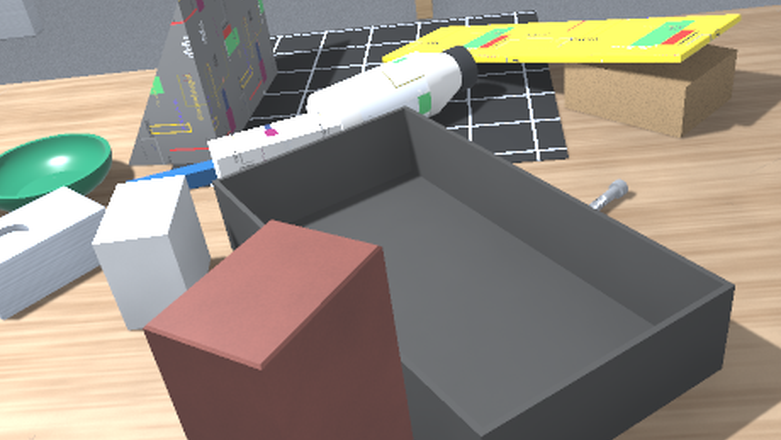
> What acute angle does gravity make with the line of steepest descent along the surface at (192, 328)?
90 degrees
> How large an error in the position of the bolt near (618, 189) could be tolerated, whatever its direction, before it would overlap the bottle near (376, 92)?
14.1 cm
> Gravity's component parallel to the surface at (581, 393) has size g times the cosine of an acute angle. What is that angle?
0 degrees
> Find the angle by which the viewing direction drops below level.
32 degrees
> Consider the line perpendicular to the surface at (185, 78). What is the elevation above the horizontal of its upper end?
0 degrees
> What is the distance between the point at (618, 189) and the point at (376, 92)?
16.5 cm
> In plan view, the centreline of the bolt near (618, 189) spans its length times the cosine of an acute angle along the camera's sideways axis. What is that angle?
45 degrees
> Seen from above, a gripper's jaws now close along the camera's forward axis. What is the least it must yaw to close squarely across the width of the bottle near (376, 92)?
37 degrees
